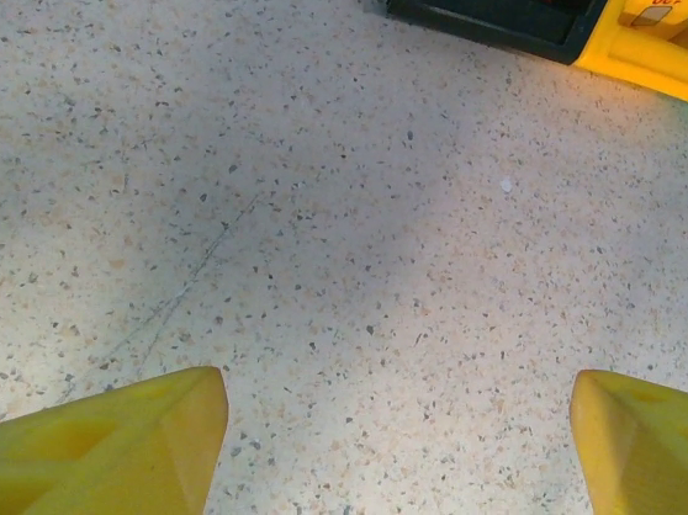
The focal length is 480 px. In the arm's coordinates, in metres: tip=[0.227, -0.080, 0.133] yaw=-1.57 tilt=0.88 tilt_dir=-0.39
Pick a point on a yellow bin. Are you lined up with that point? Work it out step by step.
Yellow bin: pixel (650, 47)
Going straight down, the gripper lands at: (276, 384)
Gap right in the picture ≈ 0.203 m
Gap up in the picture ≈ 0.198 m
Picture right, in the arm's axes = (cos(yaw), sin(yaw)) = (cos(-1.57), sin(-1.57)) = (0.001, -1.000)
Picture up, in the arm's axes = (-sin(yaw), cos(yaw)) = (1.000, 0.001)
Move = gap right × picture right + gap up × picture up = 0.203 × (0.001, -1.000) + 0.198 × (1.000, 0.001) = (0.198, -0.203) m
Goal = tip + move = (0.227, -0.080) + (0.198, -0.203) = (0.425, -0.283) m
Length of the move = √(0.198² + (-0.203)²) = 0.284 m
Lined up (within 0.02 m)? 0.284 ≥ 0.02, so no
